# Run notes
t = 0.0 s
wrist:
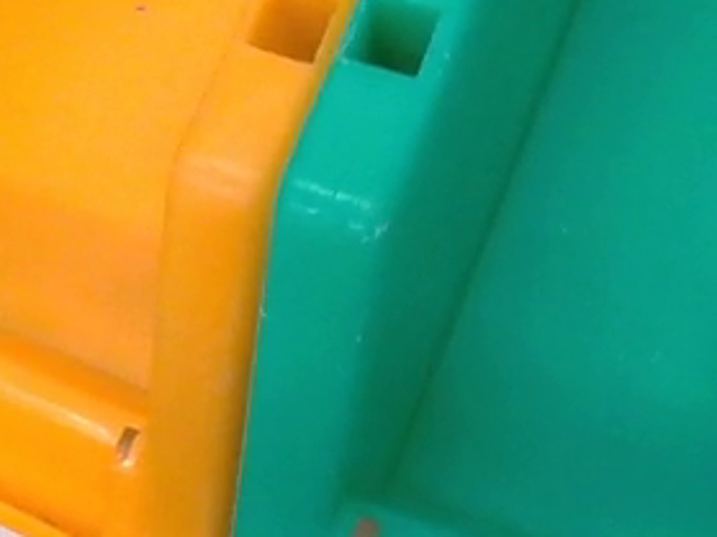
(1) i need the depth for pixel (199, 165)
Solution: 9.1 centimetres.
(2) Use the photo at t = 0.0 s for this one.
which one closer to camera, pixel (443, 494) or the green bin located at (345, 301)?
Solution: The green bin located at (345, 301).
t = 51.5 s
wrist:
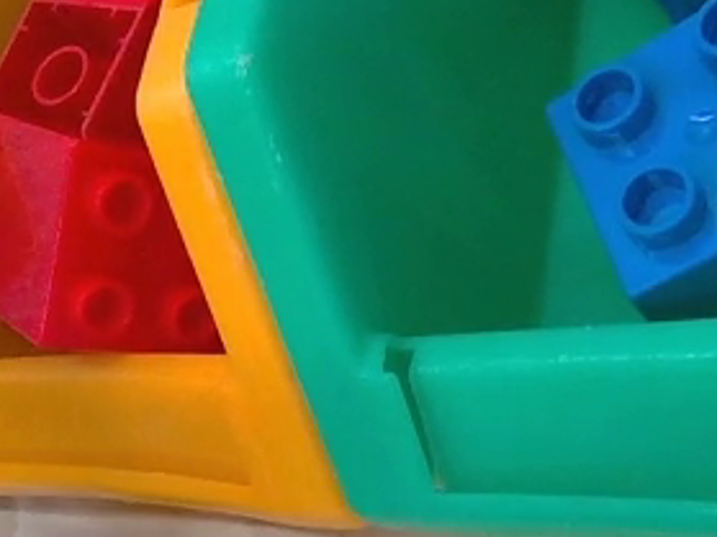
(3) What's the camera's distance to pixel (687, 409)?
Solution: 10.8 centimetres.
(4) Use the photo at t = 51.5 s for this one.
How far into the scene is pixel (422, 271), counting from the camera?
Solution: 13.7 centimetres.
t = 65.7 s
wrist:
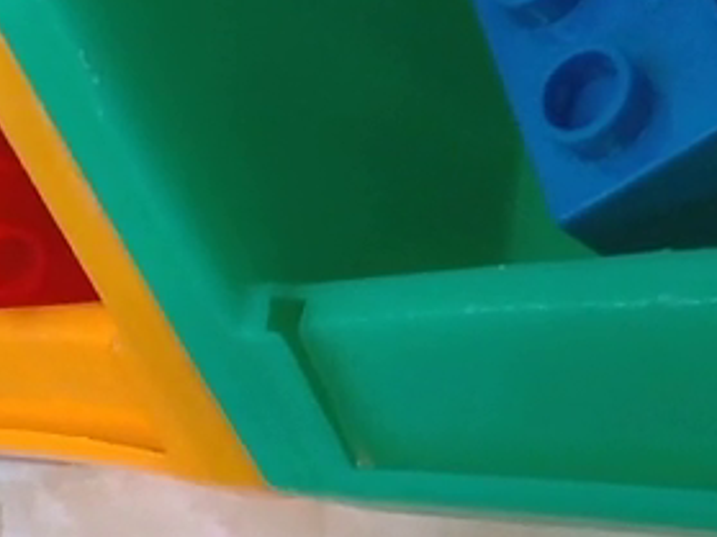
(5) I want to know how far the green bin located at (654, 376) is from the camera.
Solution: 7.9 centimetres.
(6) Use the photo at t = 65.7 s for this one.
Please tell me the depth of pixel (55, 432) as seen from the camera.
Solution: 14.1 centimetres.
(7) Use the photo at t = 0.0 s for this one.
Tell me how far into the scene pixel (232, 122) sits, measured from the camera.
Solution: 9.1 centimetres.
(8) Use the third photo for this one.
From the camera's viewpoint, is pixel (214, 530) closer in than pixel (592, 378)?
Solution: No.
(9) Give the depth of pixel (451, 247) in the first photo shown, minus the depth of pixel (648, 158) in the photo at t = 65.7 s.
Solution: 4.2 centimetres.
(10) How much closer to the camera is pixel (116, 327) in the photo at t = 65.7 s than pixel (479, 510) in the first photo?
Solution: 3.7 centimetres.
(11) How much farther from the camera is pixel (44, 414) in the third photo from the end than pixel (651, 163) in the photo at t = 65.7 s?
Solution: 3.8 centimetres.
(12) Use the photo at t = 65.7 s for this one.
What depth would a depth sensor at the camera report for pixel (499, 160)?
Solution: 13.8 centimetres.
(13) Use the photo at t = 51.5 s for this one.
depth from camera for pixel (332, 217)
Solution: 12.2 centimetres.
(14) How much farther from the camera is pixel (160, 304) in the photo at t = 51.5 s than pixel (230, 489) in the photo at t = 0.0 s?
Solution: 4.6 centimetres.
